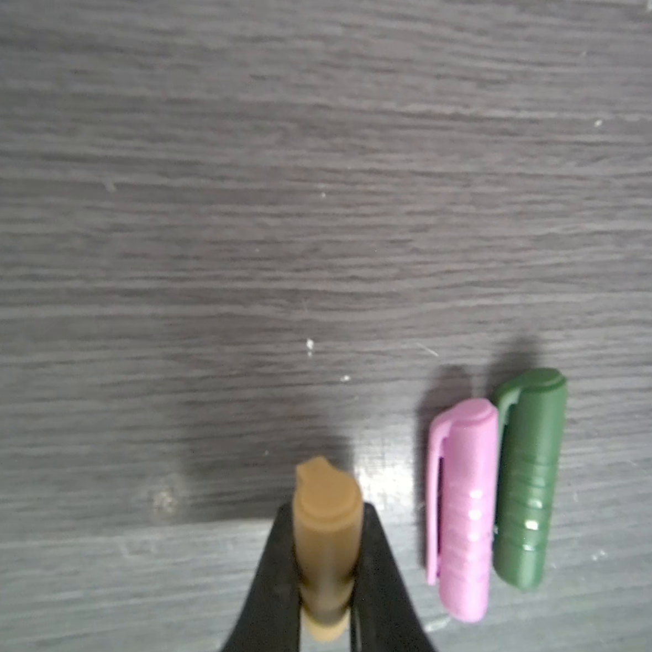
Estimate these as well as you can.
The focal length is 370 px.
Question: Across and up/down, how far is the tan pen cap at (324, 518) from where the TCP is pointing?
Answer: 0.1 cm to the right, then 2.9 cm up

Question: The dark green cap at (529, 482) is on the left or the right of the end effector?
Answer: Right

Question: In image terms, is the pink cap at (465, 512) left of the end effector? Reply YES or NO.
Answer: NO

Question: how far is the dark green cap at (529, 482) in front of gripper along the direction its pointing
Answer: 0.7 cm

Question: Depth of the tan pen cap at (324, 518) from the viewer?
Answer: 6.5 cm

